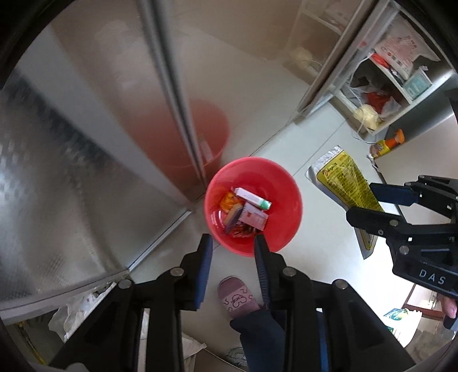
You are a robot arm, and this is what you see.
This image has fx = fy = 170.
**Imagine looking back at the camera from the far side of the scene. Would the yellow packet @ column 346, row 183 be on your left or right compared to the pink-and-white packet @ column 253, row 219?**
Left

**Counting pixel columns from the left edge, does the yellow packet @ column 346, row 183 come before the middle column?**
No

